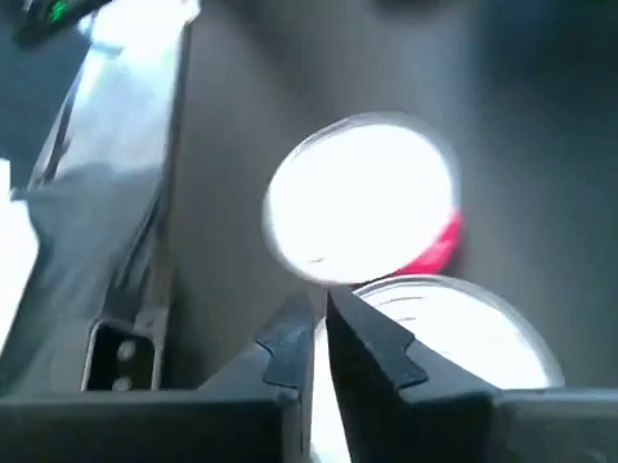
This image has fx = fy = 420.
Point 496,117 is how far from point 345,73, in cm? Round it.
10 cm.

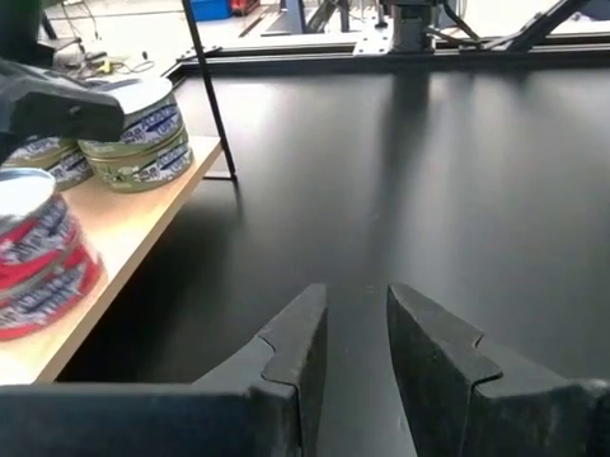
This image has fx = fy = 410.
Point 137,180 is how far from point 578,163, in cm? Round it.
39 cm.

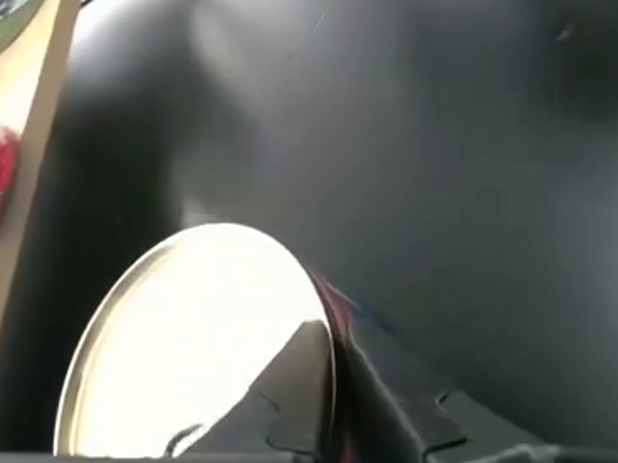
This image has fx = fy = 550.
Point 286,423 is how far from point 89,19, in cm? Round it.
26 cm.

